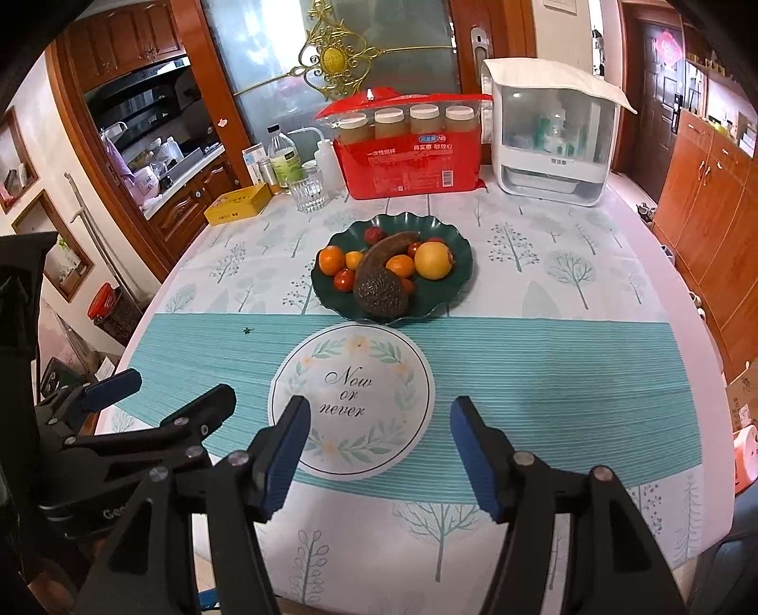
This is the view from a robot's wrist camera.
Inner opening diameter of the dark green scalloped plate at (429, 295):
0.225 m
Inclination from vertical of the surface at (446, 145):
5 deg
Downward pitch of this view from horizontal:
49 deg
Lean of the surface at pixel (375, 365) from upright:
89 deg
